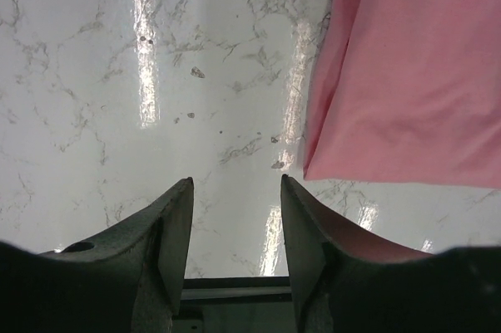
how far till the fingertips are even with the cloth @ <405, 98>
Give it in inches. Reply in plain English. Looking down the gripper's axis, the fingertips are behind the cloth @ <405, 98> by 4.0 inches.
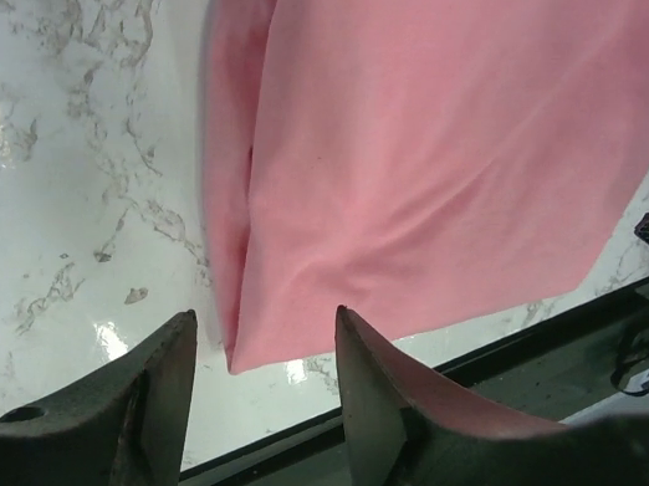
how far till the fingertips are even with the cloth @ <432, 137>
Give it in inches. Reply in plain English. Looking down the gripper's axis, the fingertips are behind the cloth @ <432, 137> by 3.1 inches.
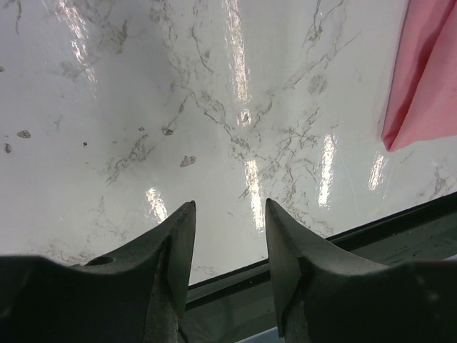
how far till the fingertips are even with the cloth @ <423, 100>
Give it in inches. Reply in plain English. Looking down the gripper's axis, the fingertips are behind the cloth @ <423, 100> by 3.0 inches.
